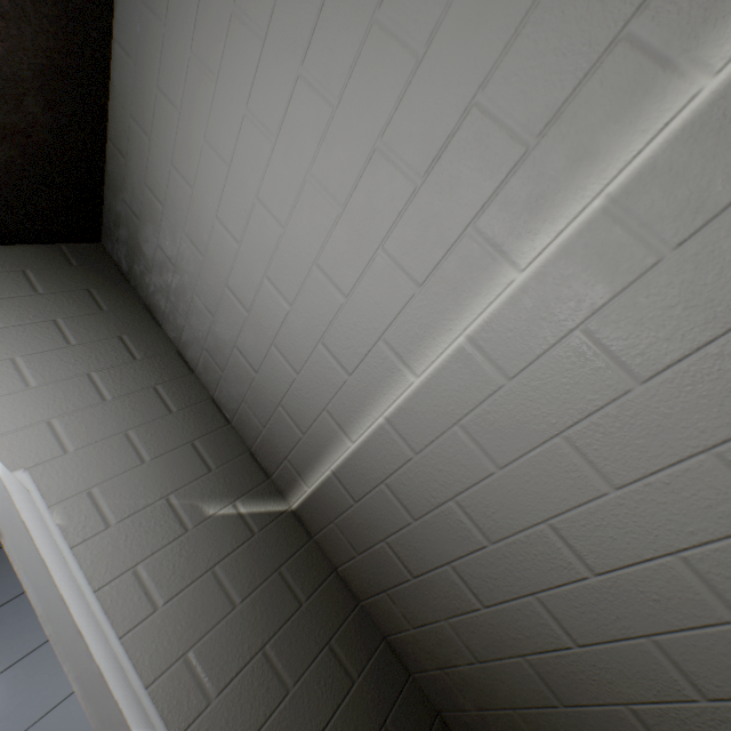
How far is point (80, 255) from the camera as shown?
1.98 m

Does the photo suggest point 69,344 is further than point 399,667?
Yes

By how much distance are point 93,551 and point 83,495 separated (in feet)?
0.67

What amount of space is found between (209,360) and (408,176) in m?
1.28

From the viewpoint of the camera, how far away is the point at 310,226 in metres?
1.15

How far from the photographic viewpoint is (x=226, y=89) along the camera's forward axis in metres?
1.19

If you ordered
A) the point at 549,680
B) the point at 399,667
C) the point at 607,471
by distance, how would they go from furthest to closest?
1. the point at 399,667
2. the point at 549,680
3. the point at 607,471

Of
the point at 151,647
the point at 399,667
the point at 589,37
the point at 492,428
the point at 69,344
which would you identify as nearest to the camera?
the point at 589,37

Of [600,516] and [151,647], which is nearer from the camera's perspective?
[600,516]

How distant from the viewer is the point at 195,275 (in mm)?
1616

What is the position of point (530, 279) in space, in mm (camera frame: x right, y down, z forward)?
(368, -192, 814)

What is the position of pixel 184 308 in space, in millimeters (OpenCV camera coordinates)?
(-871, -272, 1759)

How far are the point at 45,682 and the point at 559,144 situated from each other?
4.97 meters

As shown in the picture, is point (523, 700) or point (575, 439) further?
point (523, 700)

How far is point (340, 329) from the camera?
3.92 ft

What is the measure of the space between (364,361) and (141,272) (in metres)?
1.47

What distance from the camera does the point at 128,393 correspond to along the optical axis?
1.64 metres

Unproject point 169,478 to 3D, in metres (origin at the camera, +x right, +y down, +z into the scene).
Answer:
(-0.81, 0.46, 1.51)

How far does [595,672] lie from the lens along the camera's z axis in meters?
1.00

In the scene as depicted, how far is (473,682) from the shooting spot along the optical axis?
1300 millimetres

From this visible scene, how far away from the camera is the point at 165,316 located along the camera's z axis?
1901mm

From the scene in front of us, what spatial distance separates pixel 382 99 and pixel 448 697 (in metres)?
2.02

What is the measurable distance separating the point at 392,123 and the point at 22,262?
6.40 ft
